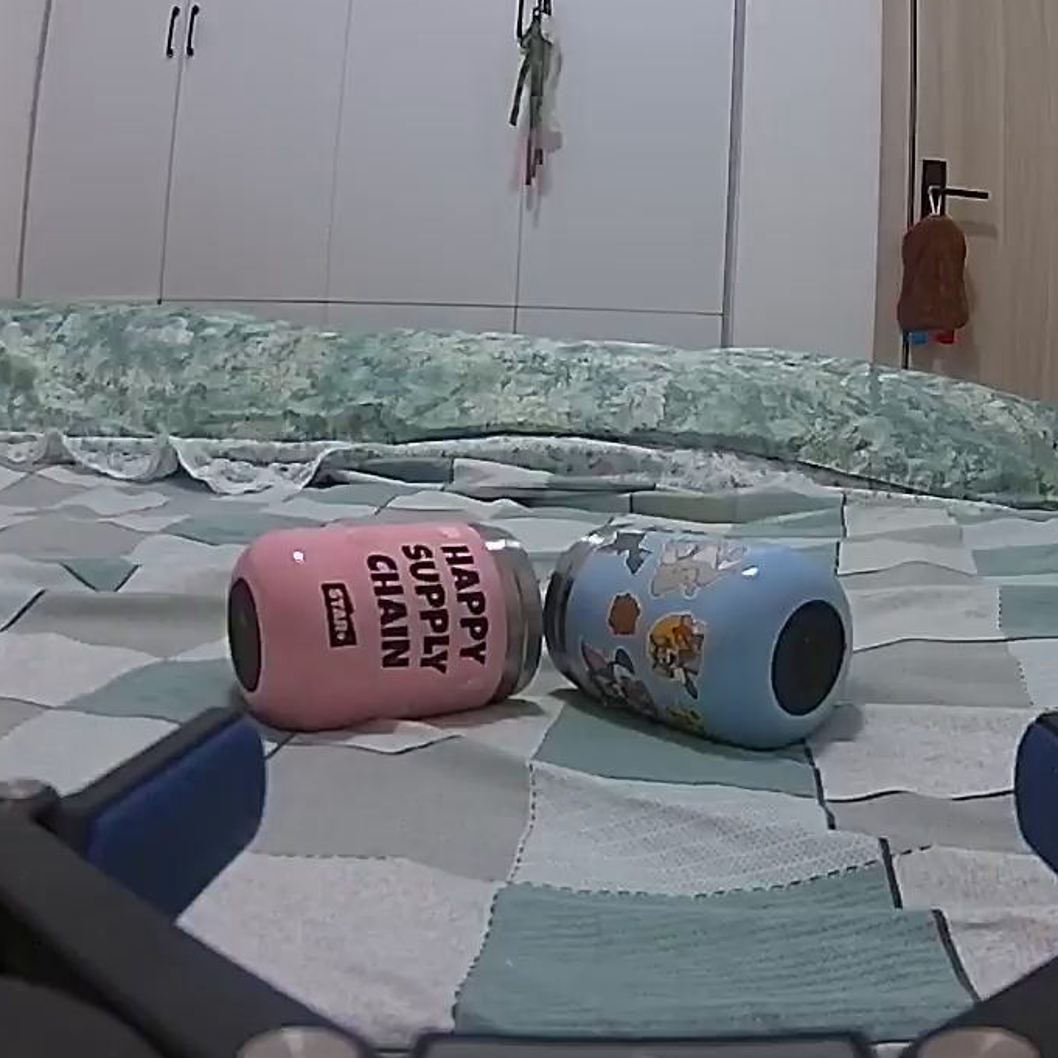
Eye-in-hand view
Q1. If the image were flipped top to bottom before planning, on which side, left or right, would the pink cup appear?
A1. Left

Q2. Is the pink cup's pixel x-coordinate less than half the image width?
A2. Yes

